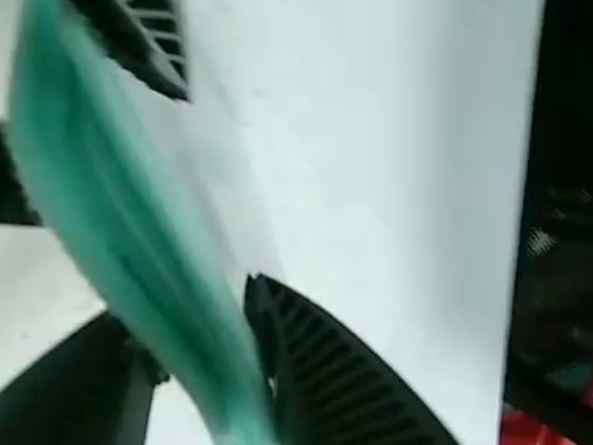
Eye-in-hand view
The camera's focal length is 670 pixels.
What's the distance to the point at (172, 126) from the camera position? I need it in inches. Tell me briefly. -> 11.6 inches from the camera.
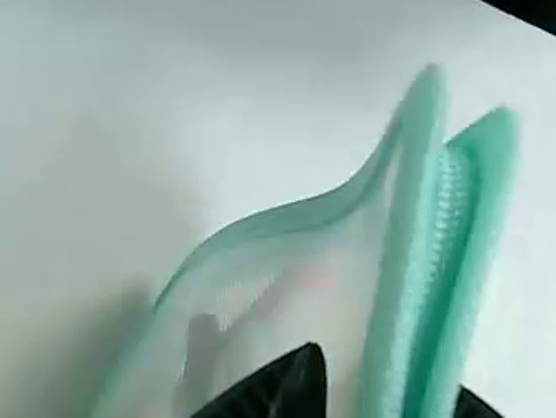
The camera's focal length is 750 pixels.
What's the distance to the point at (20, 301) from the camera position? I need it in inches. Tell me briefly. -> 10.1 inches from the camera.
